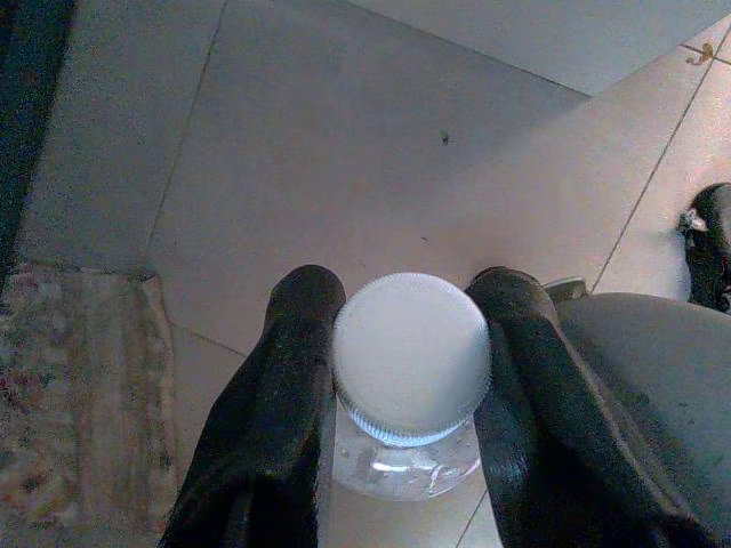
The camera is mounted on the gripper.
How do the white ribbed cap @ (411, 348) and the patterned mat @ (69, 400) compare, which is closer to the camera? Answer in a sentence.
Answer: For the white ribbed cap @ (411, 348) versus the patterned mat @ (69, 400), closer to the camera is the white ribbed cap.
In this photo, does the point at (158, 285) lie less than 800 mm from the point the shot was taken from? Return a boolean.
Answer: true
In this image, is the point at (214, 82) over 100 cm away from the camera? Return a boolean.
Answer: false
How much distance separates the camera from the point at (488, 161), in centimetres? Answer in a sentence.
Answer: The point at (488, 161) lies at roughly 57.6 cm from the camera.
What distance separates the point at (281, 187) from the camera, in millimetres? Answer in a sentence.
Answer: From the viewpoint of this photo, the point at (281, 187) is 611 mm away.
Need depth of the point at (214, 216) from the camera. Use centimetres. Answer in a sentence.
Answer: Along the camera's viewing axis, the point at (214, 216) is 62.6 cm out.
